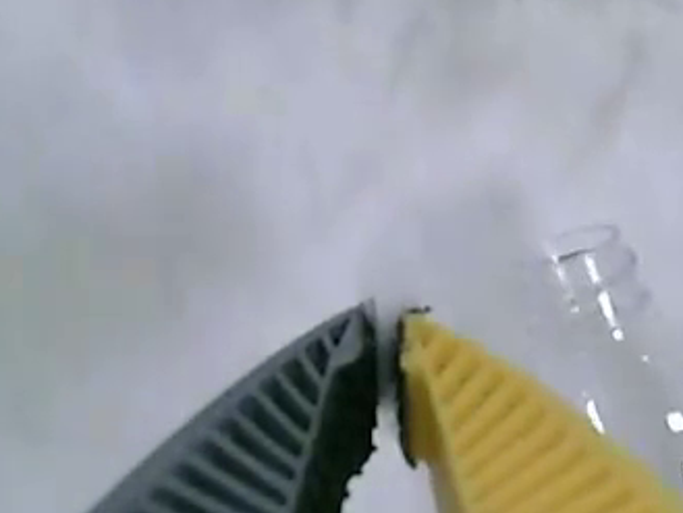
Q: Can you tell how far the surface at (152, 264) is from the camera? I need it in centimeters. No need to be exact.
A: 17 centimeters
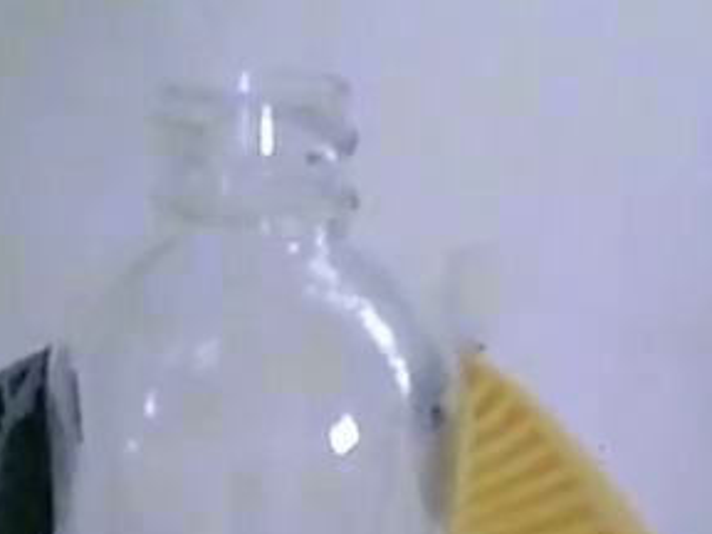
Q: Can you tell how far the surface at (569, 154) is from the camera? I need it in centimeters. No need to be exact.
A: 26 centimeters
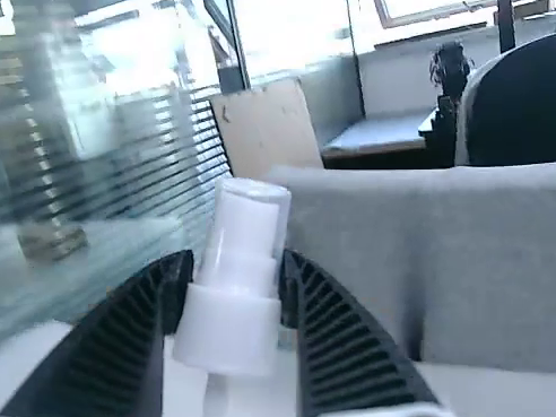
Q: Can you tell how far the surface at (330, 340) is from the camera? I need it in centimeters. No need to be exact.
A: 10 centimeters
